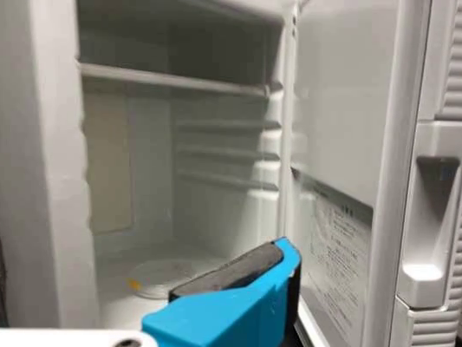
Give me the depth of the handle at (440, 140). Answer: About 186 millimeters from the camera.
Check the length of the handle at (440, 140). Answer: It measures roughly 100 millimeters.
